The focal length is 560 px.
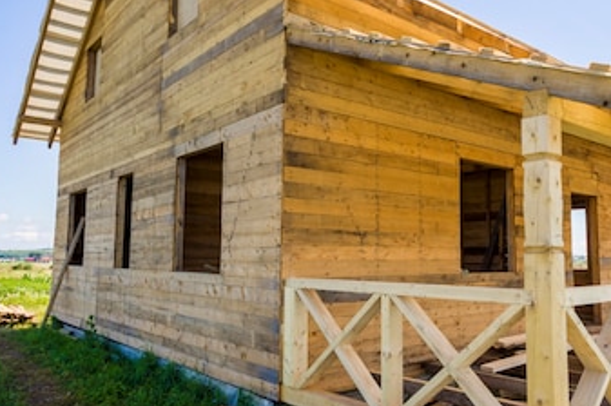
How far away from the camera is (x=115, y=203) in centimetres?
1033

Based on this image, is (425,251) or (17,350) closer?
(425,251)

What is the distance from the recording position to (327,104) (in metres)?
6.04

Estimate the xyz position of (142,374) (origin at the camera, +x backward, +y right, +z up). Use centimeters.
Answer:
(-806, -229, -241)

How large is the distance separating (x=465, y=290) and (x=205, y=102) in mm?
4815

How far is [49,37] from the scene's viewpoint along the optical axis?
1270 centimetres

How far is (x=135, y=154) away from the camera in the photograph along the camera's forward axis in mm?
9598

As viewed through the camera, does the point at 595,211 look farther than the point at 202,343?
Yes

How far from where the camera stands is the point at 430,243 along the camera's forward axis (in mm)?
6808

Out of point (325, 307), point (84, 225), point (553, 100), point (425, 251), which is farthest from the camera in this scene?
point (84, 225)

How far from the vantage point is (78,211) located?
1313 cm

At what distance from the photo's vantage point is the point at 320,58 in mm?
6025

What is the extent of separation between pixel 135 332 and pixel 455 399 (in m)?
5.67

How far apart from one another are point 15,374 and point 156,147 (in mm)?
4213

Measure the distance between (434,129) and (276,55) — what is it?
7.24ft

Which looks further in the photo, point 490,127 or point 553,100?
point 490,127

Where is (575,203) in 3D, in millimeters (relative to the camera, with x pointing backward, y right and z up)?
(-12400, 6183, -14)

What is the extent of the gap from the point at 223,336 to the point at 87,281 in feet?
18.4

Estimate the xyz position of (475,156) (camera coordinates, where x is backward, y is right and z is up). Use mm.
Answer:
(-7429, 2314, 631)

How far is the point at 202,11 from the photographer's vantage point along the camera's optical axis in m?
7.90

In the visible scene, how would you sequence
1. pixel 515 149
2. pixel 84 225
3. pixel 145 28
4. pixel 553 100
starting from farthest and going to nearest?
pixel 84 225
pixel 145 28
pixel 515 149
pixel 553 100

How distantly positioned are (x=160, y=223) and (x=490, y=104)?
5.11 meters

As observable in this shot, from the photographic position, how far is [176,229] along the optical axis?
811 cm
